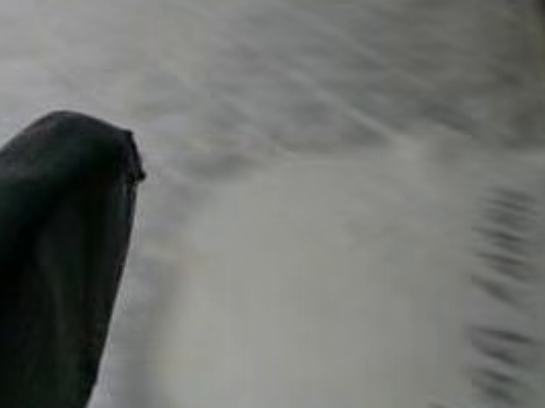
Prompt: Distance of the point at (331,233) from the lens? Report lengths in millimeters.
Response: 437 mm

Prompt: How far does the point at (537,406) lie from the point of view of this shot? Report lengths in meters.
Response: 0.332 m

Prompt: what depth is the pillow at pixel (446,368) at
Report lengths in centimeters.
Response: 35.3 cm

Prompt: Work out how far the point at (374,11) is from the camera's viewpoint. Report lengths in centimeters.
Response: 96.7 cm

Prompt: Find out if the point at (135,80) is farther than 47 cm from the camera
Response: yep

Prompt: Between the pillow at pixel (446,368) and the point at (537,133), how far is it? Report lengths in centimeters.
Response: 48.2 cm

